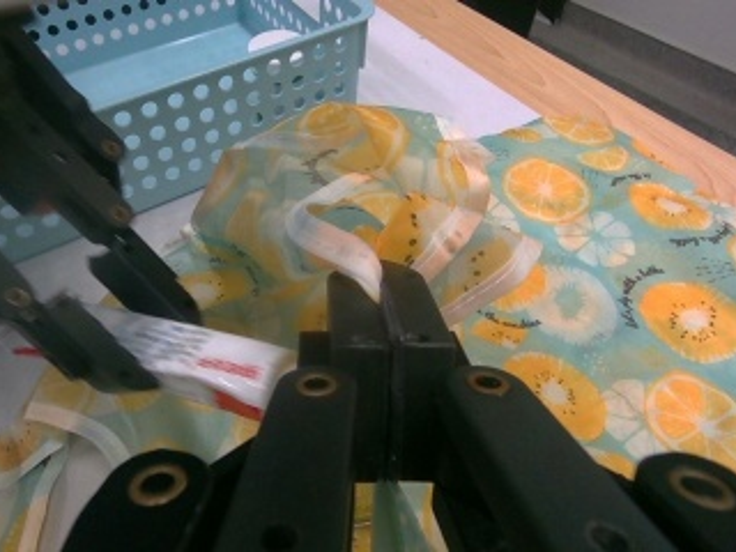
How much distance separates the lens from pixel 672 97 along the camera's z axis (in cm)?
147.9

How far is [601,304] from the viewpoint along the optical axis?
269mm

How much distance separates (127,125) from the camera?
255 millimetres

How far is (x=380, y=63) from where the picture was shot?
16.42 inches

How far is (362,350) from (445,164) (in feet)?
0.299

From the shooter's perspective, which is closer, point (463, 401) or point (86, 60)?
point (463, 401)

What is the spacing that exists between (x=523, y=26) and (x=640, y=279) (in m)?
1.139

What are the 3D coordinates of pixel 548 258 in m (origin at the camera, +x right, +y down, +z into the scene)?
(0.098, -0.009, 0.281)

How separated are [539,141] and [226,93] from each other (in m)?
0.205

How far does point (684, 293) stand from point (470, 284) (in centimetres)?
18.3

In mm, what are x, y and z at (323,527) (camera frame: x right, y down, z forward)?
(-4, 25, 48)

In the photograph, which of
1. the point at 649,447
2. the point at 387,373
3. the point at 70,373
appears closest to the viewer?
the point at 387,373

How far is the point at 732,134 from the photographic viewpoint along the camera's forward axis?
4.524 ft

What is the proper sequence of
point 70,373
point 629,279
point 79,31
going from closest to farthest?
1. point 70,373
2. point 629,279
3. point 79,31

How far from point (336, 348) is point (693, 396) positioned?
228 millimetres

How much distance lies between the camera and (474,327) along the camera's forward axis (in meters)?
0.259

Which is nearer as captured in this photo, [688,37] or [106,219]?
[106,219]

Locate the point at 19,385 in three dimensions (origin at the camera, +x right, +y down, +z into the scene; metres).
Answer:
(-0.175, 0.055, 0.235)

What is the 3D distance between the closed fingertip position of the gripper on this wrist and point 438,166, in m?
0.062

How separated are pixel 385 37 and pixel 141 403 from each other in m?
0.369

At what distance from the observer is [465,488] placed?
7.1 centimetres

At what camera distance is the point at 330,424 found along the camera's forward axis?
0.209 feet

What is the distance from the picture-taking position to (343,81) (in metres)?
0.320

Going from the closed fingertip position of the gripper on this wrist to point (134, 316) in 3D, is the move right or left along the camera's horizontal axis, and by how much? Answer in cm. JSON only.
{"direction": "left", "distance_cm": 7.5}

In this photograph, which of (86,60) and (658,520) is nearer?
(658,520)

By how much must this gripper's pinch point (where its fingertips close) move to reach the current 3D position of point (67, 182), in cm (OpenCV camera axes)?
(-9.2, -3.5, 3.4)

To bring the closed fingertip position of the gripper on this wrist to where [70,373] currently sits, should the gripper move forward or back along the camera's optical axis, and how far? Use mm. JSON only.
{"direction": "forward", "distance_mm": 25}
